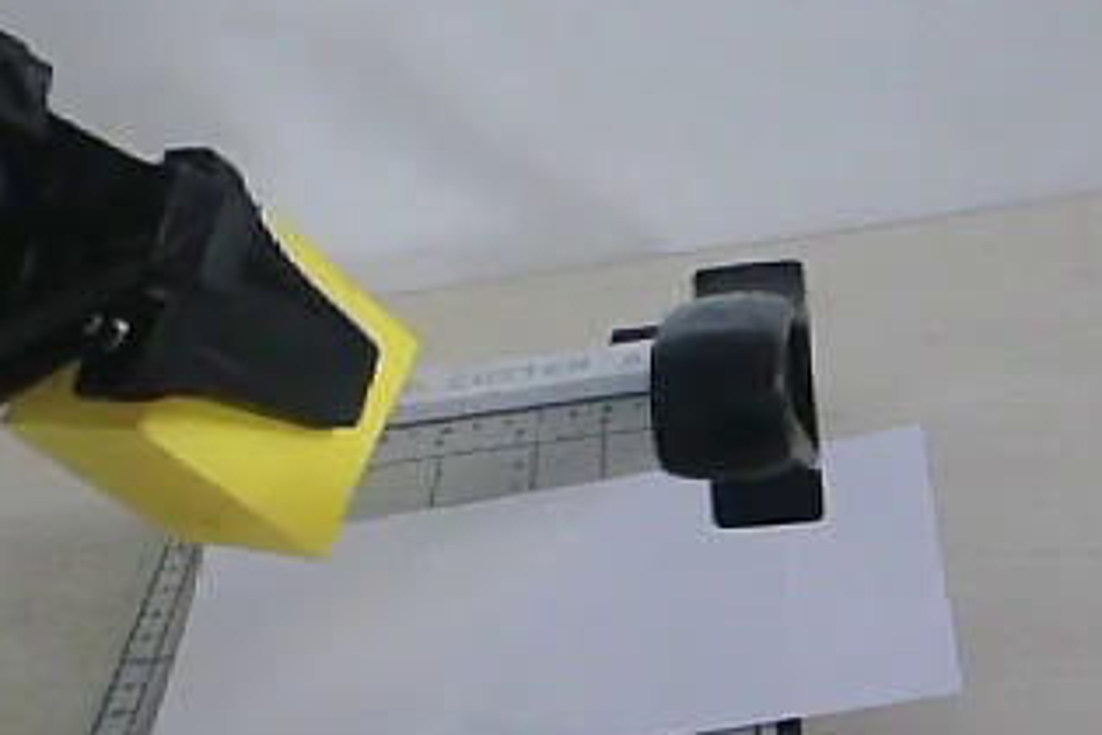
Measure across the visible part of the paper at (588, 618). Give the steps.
Physical size ≈ 20.4 cm
Edges: (166, 691), (938, 559)
Apparent size = √((938 − 166)² + (691 − 559)²) = 783 px
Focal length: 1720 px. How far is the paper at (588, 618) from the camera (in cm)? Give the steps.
Distance = focal length × physical size ÷ apparent size = 1720 × 20.4 ÷ 783 = 44.8 cm
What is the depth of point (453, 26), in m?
0.632
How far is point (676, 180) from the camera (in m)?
0.662
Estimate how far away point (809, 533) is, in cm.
45.3
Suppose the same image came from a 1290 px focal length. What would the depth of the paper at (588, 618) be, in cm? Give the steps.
Distance = focal length × physical size ÷ apparent size = 1290 × 20.4 ÷ 783 = 33.6 cm
